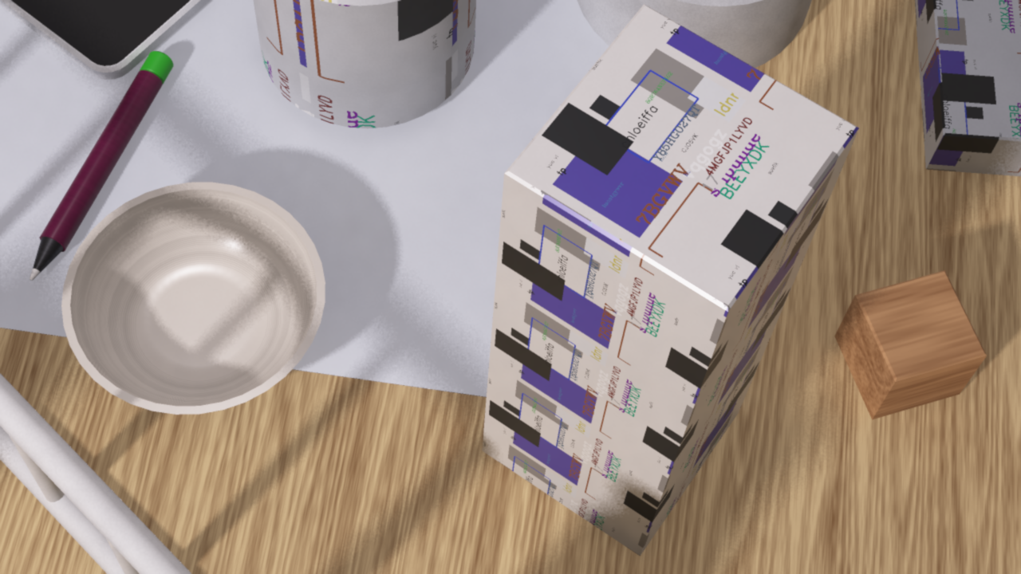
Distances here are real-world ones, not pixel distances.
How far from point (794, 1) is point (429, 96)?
0.479ft

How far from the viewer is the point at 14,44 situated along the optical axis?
0.663 m

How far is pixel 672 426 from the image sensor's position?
47.9 cm

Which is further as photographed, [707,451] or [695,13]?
[695,13]

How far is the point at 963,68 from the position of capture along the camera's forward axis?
0.647 m

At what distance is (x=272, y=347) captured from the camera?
0.600 metres

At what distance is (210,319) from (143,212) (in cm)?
4.6

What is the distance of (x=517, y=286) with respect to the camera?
470 mm

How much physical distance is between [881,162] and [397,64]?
19.6cm

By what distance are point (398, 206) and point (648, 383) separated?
0.197 metres

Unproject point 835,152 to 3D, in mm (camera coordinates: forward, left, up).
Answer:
(430, -84, 35)

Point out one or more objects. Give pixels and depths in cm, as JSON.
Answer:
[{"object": "box", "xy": [648, 269], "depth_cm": 41.6}, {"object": "cube", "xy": [909, 344], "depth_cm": 58.1}]

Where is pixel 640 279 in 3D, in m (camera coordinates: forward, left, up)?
(0.422, -0.033, 0.002)

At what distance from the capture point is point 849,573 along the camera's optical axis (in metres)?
0.578

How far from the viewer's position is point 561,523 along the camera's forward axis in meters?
0.582

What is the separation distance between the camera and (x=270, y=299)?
2.003 ft

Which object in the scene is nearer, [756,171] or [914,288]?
[756,171]

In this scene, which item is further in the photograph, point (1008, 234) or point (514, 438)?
point (1008, 234)
